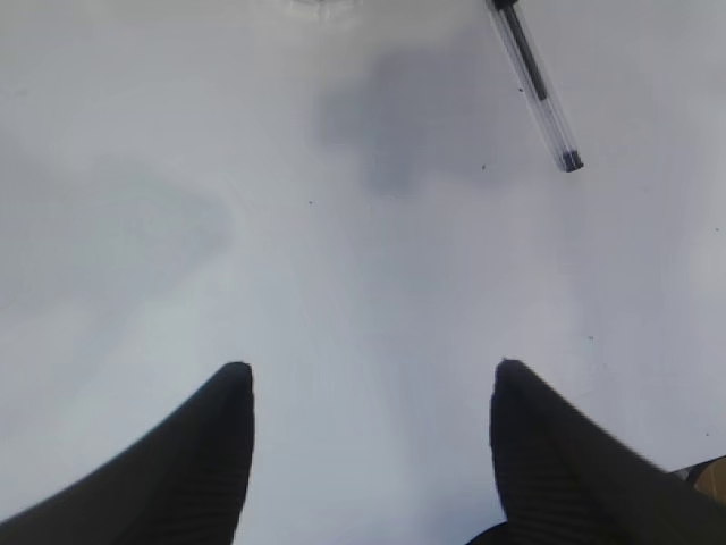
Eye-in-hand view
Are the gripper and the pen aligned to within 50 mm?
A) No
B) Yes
A
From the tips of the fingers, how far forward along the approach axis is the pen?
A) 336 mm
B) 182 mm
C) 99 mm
B
